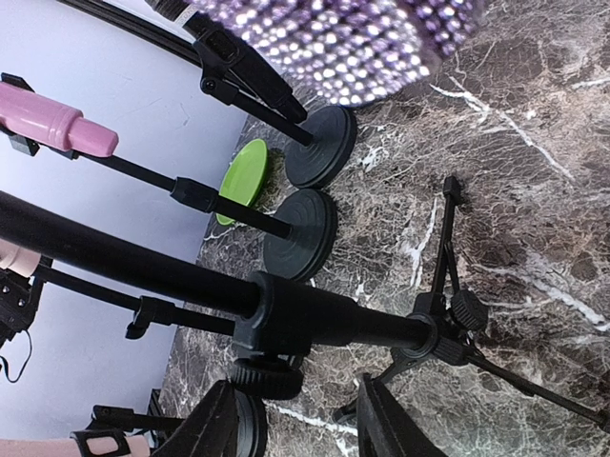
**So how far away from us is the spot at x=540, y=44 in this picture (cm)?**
18.3 cm

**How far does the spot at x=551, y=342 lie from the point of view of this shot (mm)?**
136 mm

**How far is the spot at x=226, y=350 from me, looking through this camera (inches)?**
16.1 in

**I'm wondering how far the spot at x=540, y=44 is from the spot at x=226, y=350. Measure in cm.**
48.3 cm

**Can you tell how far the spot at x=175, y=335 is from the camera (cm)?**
58.3 cm

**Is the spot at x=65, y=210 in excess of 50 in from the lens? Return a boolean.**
false

